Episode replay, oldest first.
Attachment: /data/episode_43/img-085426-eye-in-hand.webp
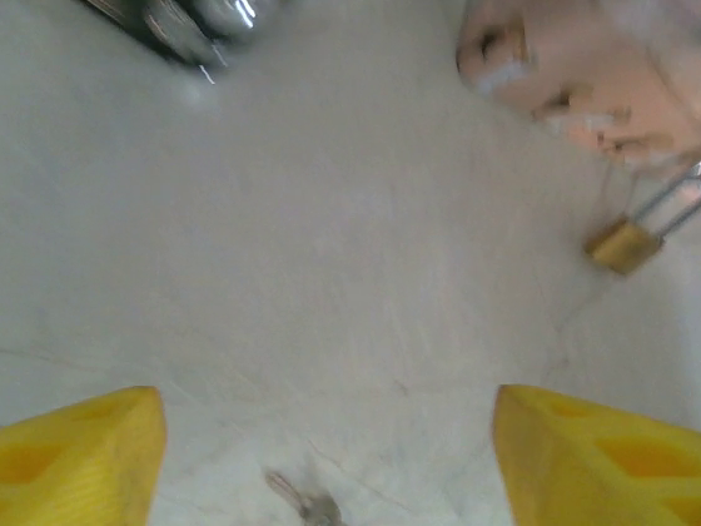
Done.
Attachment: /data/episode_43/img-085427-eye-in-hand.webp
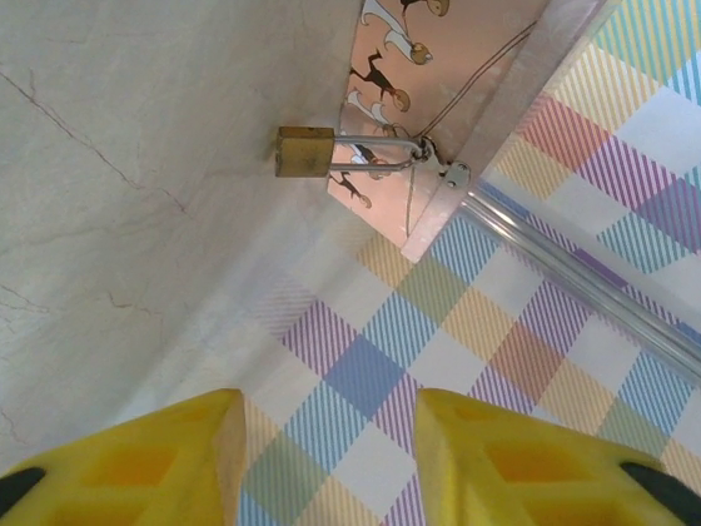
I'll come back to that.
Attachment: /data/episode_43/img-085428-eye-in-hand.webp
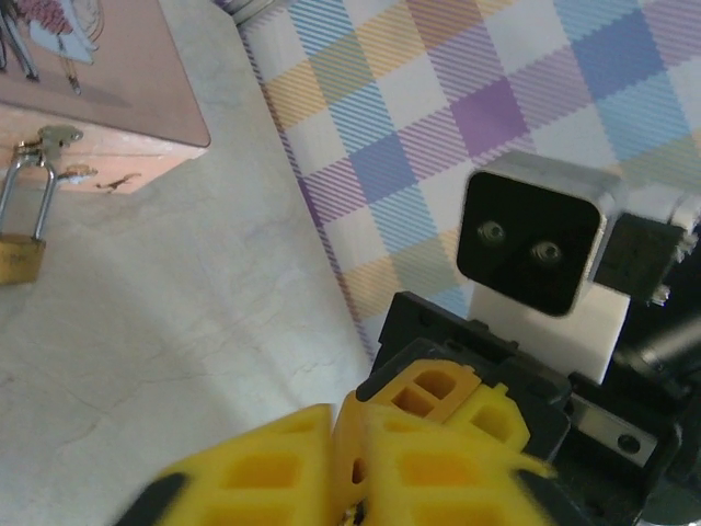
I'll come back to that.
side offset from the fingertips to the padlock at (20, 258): Left by 17.9 cm.
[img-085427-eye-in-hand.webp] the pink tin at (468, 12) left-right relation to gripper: Right.
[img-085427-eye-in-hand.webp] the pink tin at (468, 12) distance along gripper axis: 13.0 cm.
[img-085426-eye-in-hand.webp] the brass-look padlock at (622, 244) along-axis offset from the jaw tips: 14.3 cm.
